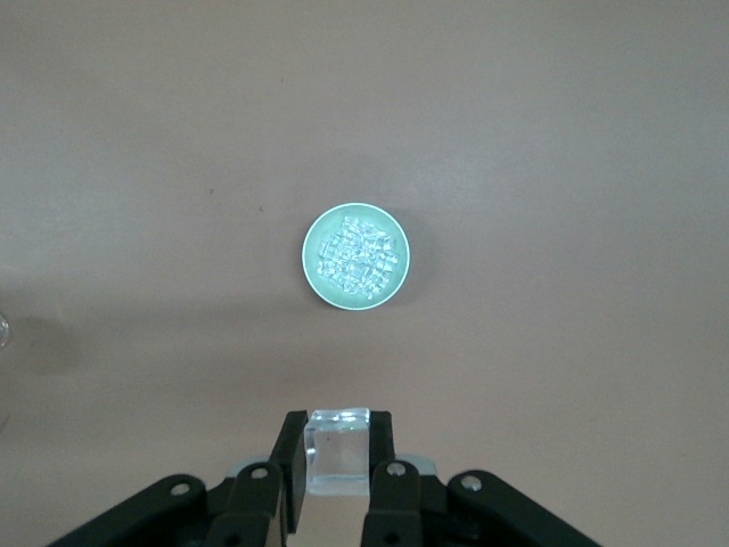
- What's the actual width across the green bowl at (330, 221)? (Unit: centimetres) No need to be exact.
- About 14 centimetres
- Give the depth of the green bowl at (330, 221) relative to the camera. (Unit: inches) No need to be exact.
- About 22 inches
